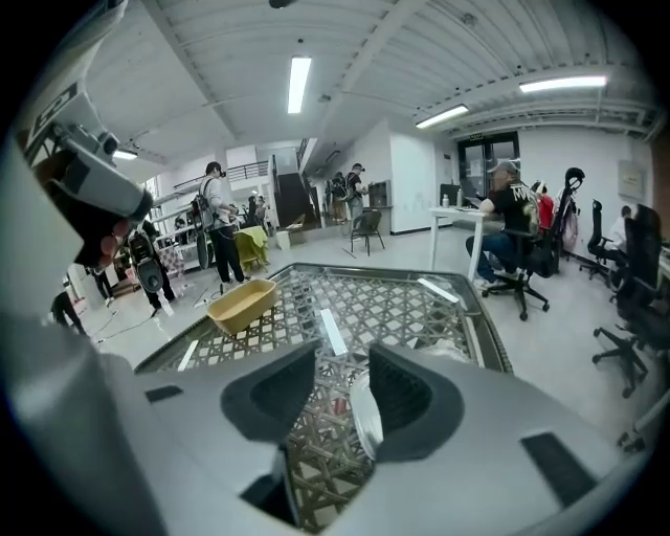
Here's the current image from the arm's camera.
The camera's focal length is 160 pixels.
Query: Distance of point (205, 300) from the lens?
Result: roughly 63.9 inches
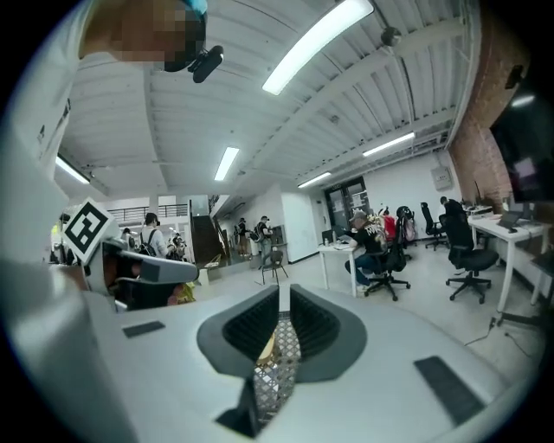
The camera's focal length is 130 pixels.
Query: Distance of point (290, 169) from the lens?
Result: roughly 146.5 inches
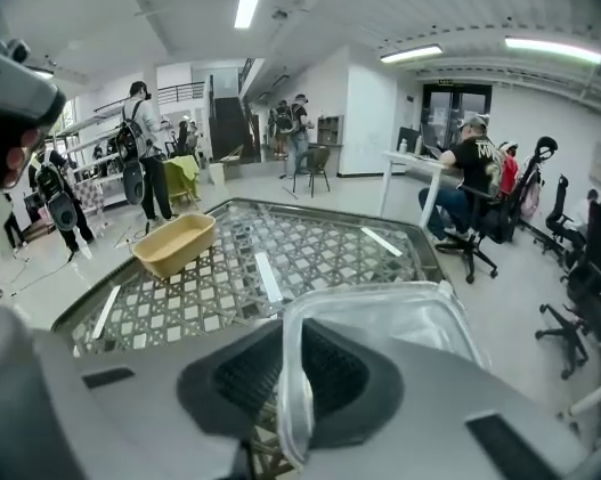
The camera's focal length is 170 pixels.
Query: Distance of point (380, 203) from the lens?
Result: roughly 65.0 inches
